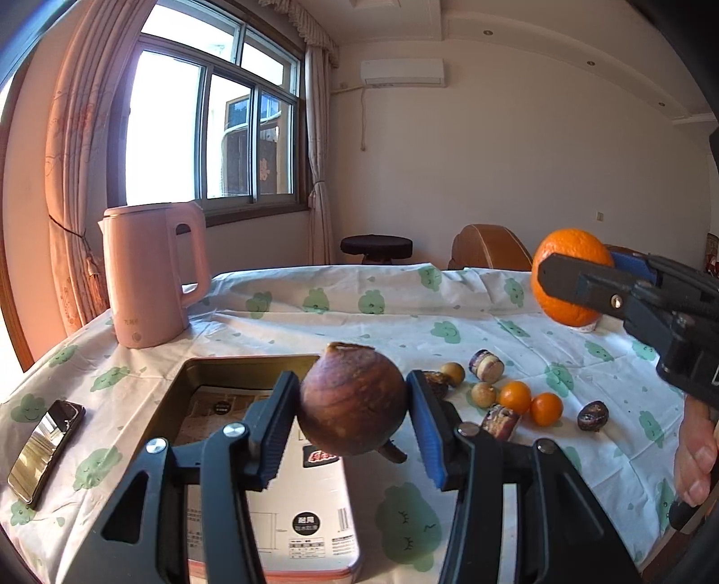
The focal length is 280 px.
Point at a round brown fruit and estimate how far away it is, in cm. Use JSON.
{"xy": [353, 399], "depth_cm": 9.2}
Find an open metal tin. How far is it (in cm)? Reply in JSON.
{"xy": [215, 395], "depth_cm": 24.8}
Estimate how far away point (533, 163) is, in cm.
186.9
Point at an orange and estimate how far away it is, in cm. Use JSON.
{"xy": [570, 243], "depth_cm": 8.9}
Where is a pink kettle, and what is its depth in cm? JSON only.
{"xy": [150, 276], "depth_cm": 32.1}
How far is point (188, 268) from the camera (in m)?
1.172
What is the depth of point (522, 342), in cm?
35.3
